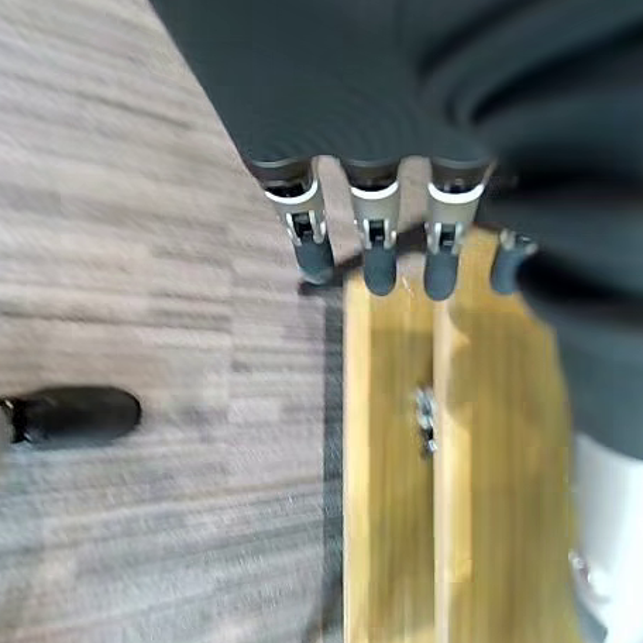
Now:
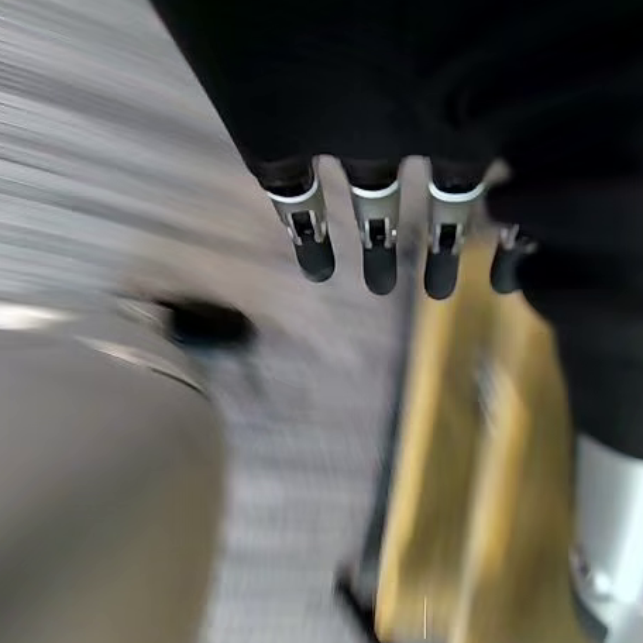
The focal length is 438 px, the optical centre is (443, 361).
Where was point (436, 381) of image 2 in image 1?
[372, 418]
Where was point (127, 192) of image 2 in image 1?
out of view
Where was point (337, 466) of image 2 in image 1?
[277, 538]
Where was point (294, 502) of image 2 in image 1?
[230, 594]
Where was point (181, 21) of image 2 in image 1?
on the gripper
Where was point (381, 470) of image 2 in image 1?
[331, 529]
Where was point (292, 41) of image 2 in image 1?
on the gripper
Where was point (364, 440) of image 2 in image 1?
[304, 501]
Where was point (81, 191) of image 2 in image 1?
out of view
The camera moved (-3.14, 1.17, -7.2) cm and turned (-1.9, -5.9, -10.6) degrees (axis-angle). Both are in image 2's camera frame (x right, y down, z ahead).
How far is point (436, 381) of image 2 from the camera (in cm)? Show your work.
In image 1: (372, 418)
Lens distortion: small
Without the rotation = (372, 418) rotated by (1.9, 5.9, 10.6) degrees = (410, 393)
Shift in x = 410 - 436 = -26 px
Pixels from centre = 410 - 443 = -33 px
Depth = (focal length × move right - pixels from centre × move ahead) / shift = (438 × (-3.14) - (-33) × (-7.2)) / (-26) = (-1375.32 - 237.6) / (-26) = -1612.92 / (-26) = 62.0 cm
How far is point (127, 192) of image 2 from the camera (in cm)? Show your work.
In image 1: out of view, so can't triangulate
Depth ≈ 50.4 cm
